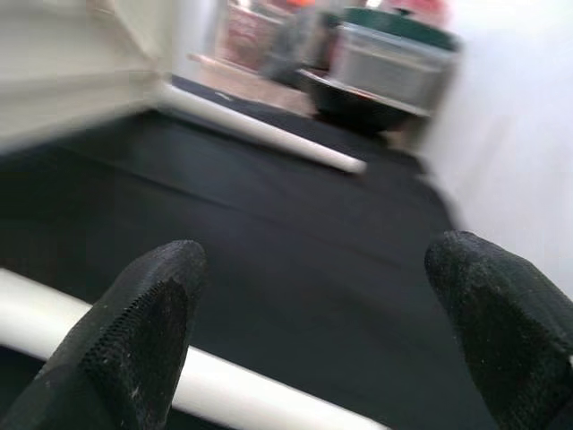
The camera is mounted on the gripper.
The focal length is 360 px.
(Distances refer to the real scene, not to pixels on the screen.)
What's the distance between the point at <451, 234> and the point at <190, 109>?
618 millimeters

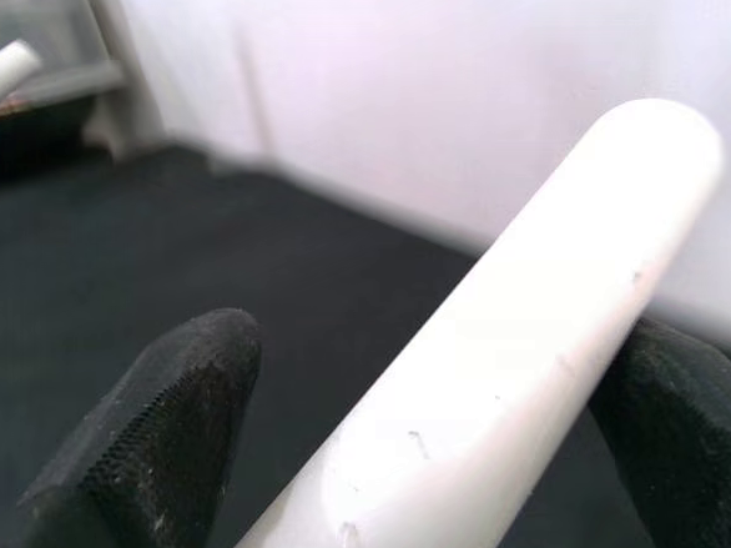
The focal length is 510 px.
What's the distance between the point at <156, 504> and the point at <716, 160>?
110 millimeters

